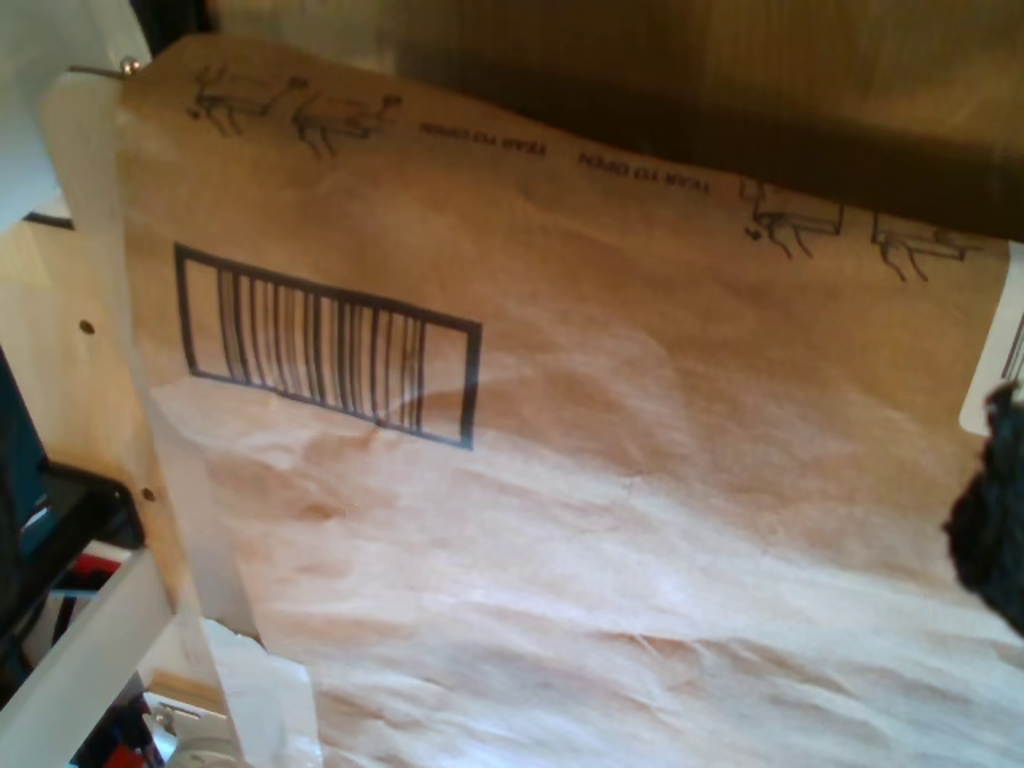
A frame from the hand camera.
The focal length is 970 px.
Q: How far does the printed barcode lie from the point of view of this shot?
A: Around 21.8 cm.
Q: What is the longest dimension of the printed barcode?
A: Approximately 7.4 cm.
